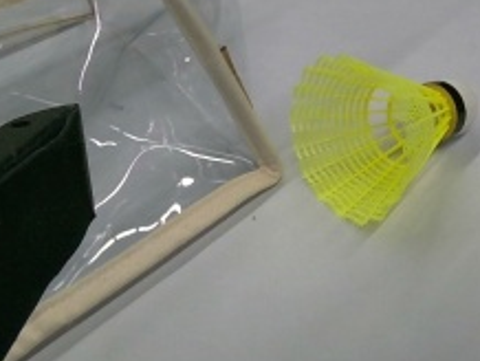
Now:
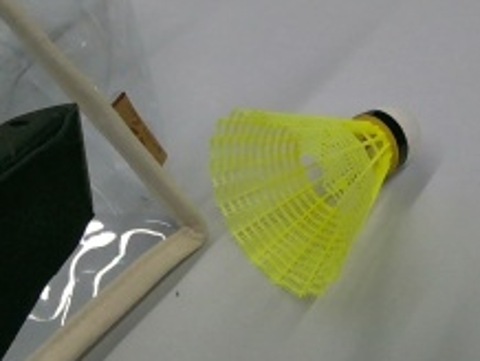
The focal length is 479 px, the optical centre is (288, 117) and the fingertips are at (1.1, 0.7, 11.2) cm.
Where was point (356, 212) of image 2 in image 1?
[417, 158]
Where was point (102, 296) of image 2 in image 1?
[182, 215]
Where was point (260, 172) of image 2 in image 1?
[334, 126]
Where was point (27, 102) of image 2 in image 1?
[132, 66]
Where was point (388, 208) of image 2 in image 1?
[443, 167]
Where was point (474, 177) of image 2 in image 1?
out of view
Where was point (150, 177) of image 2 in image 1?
[242, 115]
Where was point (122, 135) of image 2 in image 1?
[225, 74]
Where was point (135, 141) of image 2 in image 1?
[233, 81]
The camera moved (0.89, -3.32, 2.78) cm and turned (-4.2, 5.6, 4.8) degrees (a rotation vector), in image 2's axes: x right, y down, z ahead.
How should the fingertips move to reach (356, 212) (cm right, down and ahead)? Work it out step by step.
Same point in image 1: (417, 158)
Lens distortion: small
Corrected for the turn = (417, 158) rotated by (4.2, -5.6, -4.8) degrees = (369, 114)
Shift in y = 114 - 212 = -98 px
Pixels from centre = 114 - 117 = -3 px
Depth = (focal length * move down - pixels from centre * move ahead) / shift = (479 * (-3.32) - (-3) * 2.78) / (-98) = (-1590.28 - (-8.34)) / (-98) = -1581.94 / (-98) = 16.1 cm
Right of the camera = (x - centre x) * depth / focal length = (356 - 288) * 16.1 / 479 = 2.3 cm
Down from the camera = (y - centre y) * depth / focal length = (212 - 117) * 16.1 / 479 = 3.2 cm
Offset = (right, down, depth) - fingertips = (2.3, 3.2, 16.1) - (1.1, 0.7, 11.2) = (1.2, 2.5, 4.9) cm
Between the fingers? no
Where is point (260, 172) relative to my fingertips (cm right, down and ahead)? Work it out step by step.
Same point in image 1: (334, 126)
Lens distortion: small
Corrected for the turn = (334, 126) rotated by (4.2, -5.6, -4.8) degrees = (286, 89)
Shift in y = 89 - 172 = -83 px
Pixels from centre = 89 - 117 = -28 px
Depth = (focal length * move down - pixels from centre * move ahead) / shift = (479 * (-3.32) - (-28) * 2.78) / (-83) = (-1590.28 - (-77.84)) / (-83) = -1512.44 / (-83) = 18.2 cm
Right of the camera = (x - centre x) * depth / focal length = (260 - 288) * 18.2 / 479 = -1.1 cm
Down from the camera = (y - centre y) * depth / focal length = (172 - 117) * 18.2 / 479 = 2.1 cm
Offset = (right, down, depth) - fingertips = (-1.1, 2.1, 18.2) - (1.1, 0.7, 11.2) = (-2.2, 1.4, 7.0) cm
Between the fingers? no
